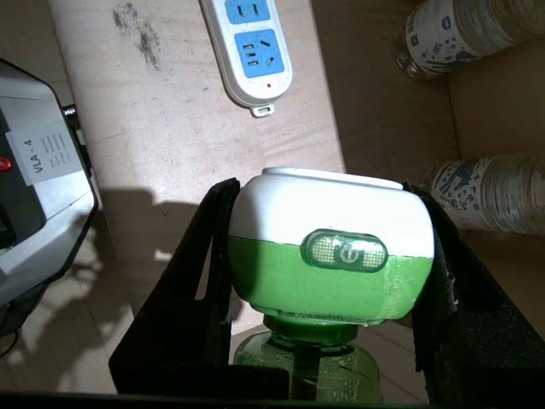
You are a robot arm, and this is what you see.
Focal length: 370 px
Q1. Tell me the distance from the camera to the strip seen at (252, 50).
A) 11.1 in
B) 7.9 in
C) 15.6 in
A1. A) 11.1 in

Q2. Where along the depth axis is the surface at (9, 315), counting from the camera?
A) 29.8 in
B) 42.1 in
A2. A) 29.8 in

Q3. The surface at (19, 150) vs the surface at (152, 254), which is nearer the lens?
A) the surface at (19, 150)
B) the surface at (152, 254)
A3. B) the surface at (152, 254)

Q4. Which of the surface at (66, 358) and the surface at (301, 309) is at the front, depth-wise?
A) the surface at (301, 309)
B) the surface at (66, 358)
A4. A) the surface at (301, 309)

Q5. dist the surface at (66, 358) to the surface at (100, 276)?
A) 5.9 in
B) 8.4 in
C) 4.2 in
A5. B) 8.4 in

Q6. So how far away from us is the surface at (100, 276) in this picture?
A) 5.4 in
B) 37.7 in
C) 19.8 in
D) 10.4 in
A6. B) 37.7 in

